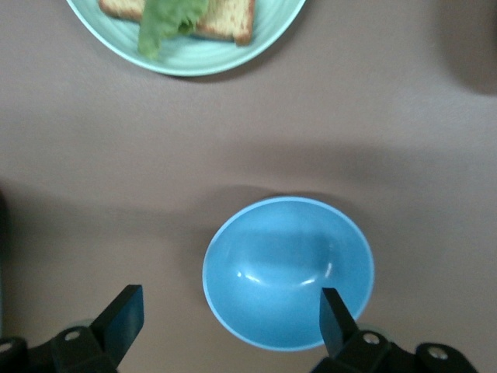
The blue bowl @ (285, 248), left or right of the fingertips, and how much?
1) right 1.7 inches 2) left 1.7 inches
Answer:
1
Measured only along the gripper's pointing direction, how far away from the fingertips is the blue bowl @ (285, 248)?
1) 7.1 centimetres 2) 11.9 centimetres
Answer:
2
